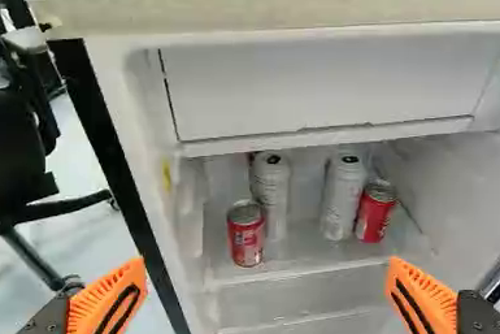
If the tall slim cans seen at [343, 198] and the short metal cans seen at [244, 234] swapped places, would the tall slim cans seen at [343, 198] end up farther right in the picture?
no
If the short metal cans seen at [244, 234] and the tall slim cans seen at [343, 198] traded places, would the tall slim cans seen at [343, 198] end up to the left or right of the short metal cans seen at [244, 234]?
left
